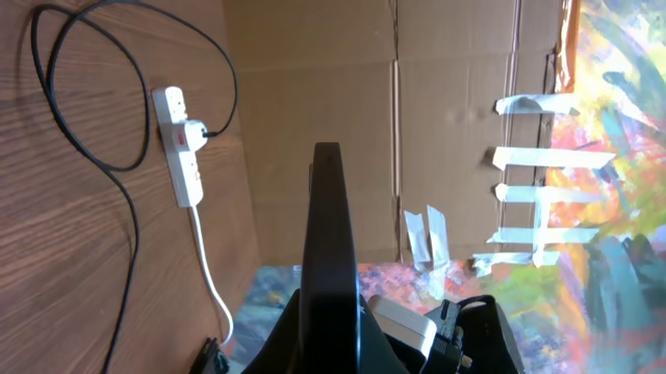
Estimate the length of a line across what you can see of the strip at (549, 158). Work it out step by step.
Real size ≈ 33.7 cm
Opposite edges: (493, 158), (612, 158)
Size in pixels = 612 - 493 = 119 px
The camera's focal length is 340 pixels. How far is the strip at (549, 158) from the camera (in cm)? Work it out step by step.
Distance from the camera = focal length × real size / size in pixels = 340 × 33.7 / 119 = 96.3 cm
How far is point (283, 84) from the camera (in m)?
0.932
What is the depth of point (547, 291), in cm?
108.5
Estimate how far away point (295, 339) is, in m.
0.066
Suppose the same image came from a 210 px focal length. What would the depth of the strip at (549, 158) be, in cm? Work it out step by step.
Distance from the camera = focal length × real size / size in pixels = 210 × 33.7 / 119 = 59.5 cm
